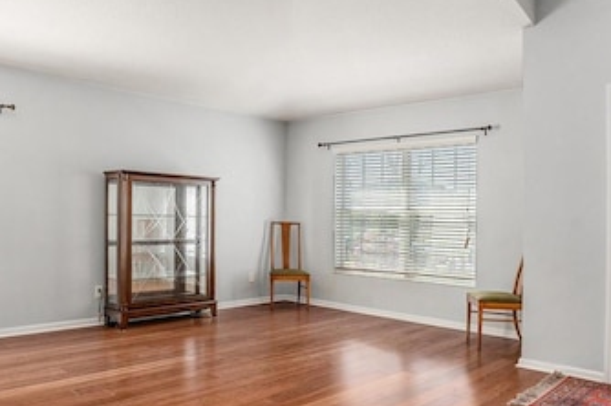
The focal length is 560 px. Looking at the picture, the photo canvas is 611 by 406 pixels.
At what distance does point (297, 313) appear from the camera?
6.65 m

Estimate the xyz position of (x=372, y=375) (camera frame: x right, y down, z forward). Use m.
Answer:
(0.47, 1.24, 4.01)

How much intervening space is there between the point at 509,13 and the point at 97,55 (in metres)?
3.34

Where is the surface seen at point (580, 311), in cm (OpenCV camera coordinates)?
(192, 77, 402)

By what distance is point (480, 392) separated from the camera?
12.0 ft

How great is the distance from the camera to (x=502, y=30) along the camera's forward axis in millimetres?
4371

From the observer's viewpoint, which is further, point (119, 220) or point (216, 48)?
point (119, 220)

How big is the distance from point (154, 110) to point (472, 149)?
11.6 ft

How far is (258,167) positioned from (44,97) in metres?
2.91

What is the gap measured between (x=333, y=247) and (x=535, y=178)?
11.3 ft

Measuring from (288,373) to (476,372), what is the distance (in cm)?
139

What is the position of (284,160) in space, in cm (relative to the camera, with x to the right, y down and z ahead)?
(-31, -60, 789)

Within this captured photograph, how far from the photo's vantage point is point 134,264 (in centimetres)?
562

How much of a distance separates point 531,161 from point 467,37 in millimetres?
1102

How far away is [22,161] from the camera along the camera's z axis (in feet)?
17.1

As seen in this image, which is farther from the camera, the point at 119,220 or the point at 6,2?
the point at 119,220

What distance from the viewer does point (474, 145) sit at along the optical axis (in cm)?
610

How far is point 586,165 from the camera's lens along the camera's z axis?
4017 mm

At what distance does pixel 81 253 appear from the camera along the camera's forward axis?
18.4ft

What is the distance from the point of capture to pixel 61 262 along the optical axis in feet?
17.9

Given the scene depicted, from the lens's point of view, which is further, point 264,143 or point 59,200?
point 264,143

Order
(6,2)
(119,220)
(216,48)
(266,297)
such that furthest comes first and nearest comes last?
(266,297) > (119,220) > (216,48) > (6,2)

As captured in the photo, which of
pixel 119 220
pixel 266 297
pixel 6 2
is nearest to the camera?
pixel 6 2
